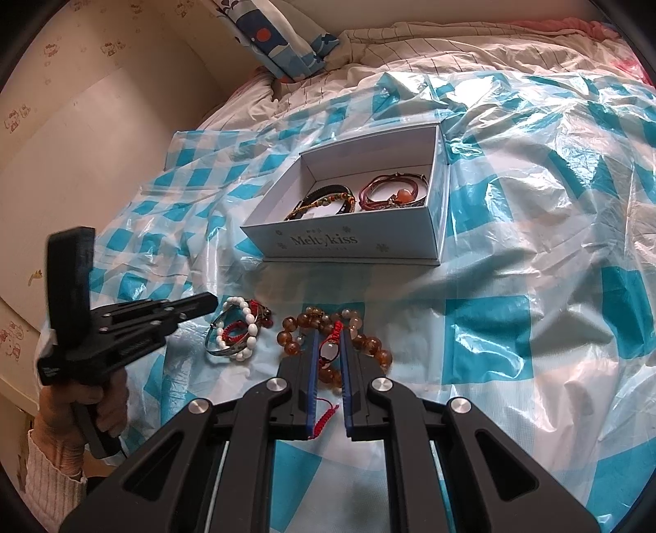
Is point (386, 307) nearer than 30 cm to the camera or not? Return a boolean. true
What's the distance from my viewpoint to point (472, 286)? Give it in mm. around 142 mm
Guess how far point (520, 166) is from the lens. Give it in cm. around 15.5 cm
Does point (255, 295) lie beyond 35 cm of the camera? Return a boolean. false
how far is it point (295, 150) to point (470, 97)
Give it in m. around 0.324 m
